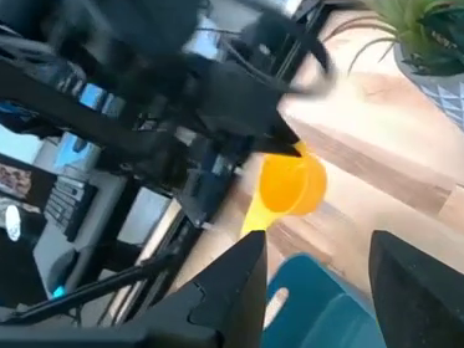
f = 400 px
### Where should a robot be, left or right of the green plant seen at (459, 14), to push it away from the side edge of the picture it's nearest?
right

### Sweeping your eyes right to left across the picture, which one do you see second, the green plant seen at (459, 14) or the yellow cup seen at (291, 184)?
the yellow cup

### A rangefinder aimed at the yellow cup seen at (291, 184) accidentally measured the green plant seen at (459, 14) instead. Is the resulting reading for the yellow cup seen at (291, 184) too high or too low?
too low

### If the picture were mirrored top-to-bottom, would the green plant seen at (459, 14) then sit nearer the bottom edge than the yellow cup seen at (291, 184)?
yes

